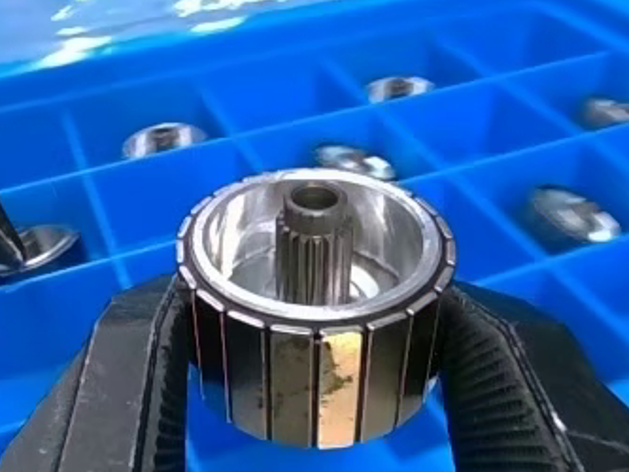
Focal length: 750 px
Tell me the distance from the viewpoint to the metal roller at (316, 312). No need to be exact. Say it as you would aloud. nine centimetres
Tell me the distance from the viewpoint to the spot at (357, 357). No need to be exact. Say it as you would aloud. nine centimetres
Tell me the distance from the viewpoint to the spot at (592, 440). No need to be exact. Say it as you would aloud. seven centimetres
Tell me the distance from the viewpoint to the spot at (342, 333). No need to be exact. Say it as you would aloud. eight centimetres
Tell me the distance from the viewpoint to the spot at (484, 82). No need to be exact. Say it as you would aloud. thirty centimetres
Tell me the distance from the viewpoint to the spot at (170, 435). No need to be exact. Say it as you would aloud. seven centimetres
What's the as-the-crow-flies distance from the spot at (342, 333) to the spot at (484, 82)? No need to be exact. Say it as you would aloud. twenty-four centimetres
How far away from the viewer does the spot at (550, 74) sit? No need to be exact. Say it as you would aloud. thirty-one centimetres
